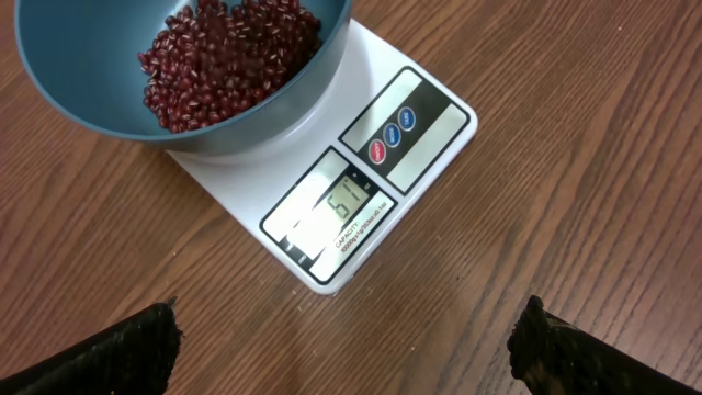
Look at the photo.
Looking at this picture, how long is the display at 315,230 in centimeters? A rough figure will do.
Answer:
About 5 cm
Camera distance of the display at 315,230 in centimeters? A rough figure will do.
Answer:
About 22 cm
For a 1 cm opening, is the display at 315,230 narrow enough? Yes or no?
Answer:
No
What is the distance between the white square scale at 320,190 and the bowl at 81,37, measured point to point in centimeters? A rough figure will do.
Answer:
About 16 cm
